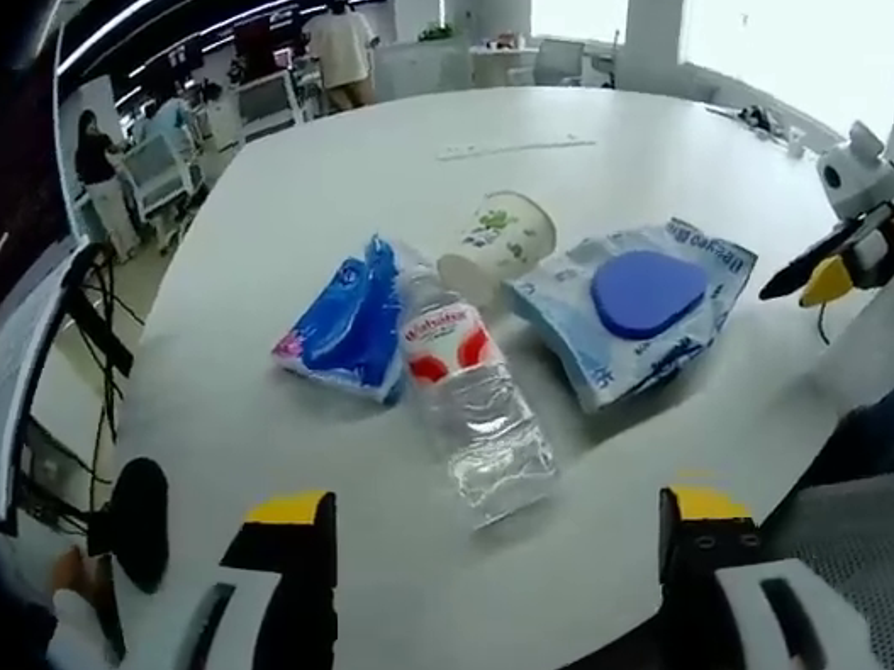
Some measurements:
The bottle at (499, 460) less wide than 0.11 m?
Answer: yes
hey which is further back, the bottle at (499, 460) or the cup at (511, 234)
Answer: The cup.
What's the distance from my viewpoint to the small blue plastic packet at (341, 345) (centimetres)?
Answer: 22.5 cm or so.
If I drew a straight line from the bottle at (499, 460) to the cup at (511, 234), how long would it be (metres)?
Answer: Just about 0.165 m.
